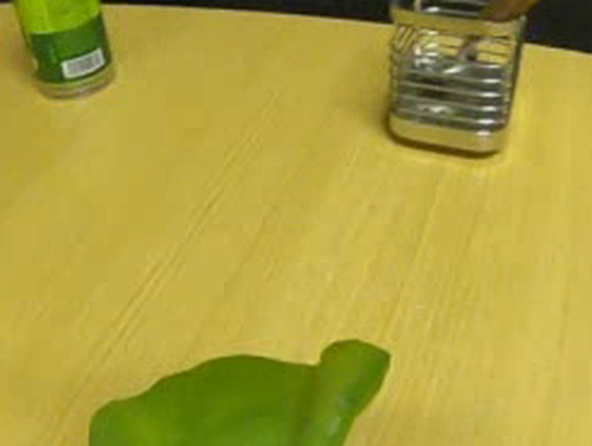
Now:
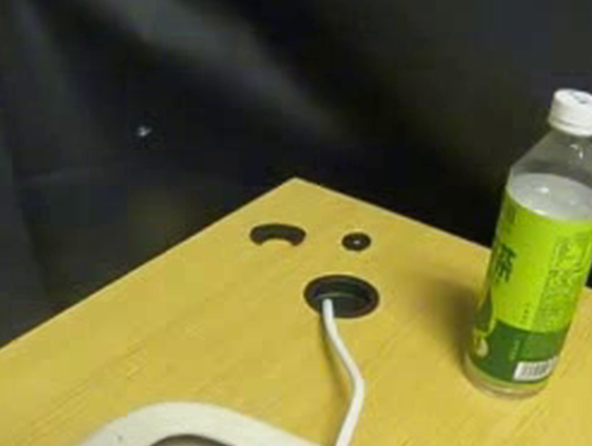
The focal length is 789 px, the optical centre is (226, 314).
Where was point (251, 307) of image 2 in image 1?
out of view
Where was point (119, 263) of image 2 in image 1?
out of view
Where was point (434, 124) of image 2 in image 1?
out of view
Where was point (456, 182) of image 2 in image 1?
out of view
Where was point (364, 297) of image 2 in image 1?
out of view
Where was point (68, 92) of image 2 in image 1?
out of view
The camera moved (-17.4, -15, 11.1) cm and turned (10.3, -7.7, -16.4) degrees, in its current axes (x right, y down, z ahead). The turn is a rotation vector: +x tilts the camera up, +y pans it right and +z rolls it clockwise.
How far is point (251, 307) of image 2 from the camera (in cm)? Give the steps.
Same point in image 1: out of view, so can't triangulate
Depth by eye ~ 55.8 cm
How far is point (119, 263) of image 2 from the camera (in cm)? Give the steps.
Same point in image 1: out of view, so can't triangulate
Depth by eye ~ 89.0 cm
